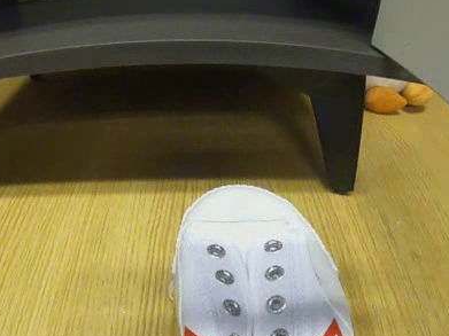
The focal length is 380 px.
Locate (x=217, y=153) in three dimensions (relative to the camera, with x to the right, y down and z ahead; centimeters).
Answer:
(-0.5, -1.3, 27.4)

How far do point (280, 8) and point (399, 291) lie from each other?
240 millimetres

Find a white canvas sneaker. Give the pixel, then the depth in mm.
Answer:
(262, 304), 137 mm

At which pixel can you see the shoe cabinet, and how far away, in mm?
(121, 29), 192 mm

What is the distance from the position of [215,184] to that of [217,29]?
0.11 meters

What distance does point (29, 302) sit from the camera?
0.17 metres

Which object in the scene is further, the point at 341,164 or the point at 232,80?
the point at 232,80

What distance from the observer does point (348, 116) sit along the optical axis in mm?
231

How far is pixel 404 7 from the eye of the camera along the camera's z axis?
16.0 centimetres

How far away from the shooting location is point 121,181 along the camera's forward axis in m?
0.25

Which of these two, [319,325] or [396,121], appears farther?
[396,121]

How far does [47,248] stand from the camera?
200 mm

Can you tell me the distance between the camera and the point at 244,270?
0.15 m

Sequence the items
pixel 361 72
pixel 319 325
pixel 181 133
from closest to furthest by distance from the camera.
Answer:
pixel 319 325 → pixel 361 72 → pixel 181 133

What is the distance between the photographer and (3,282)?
0.585 ft

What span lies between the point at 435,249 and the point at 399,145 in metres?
0.12

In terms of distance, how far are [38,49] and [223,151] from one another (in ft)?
0.51

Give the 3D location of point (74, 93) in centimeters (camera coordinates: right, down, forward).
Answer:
(-15.1, -9.4, 36.3)

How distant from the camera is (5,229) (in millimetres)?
210
